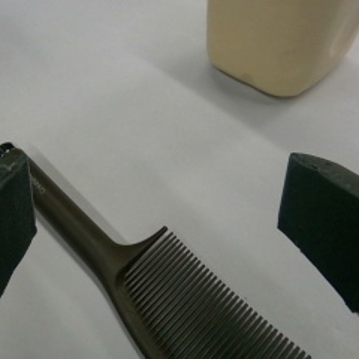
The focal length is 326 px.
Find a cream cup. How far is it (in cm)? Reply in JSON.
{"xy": [282, 41], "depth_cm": 18.7}
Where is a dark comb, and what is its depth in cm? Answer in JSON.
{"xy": [169, 287], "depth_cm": 15.9}
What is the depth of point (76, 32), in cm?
30.8
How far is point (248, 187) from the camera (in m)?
0.19
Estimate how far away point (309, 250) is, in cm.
9.1
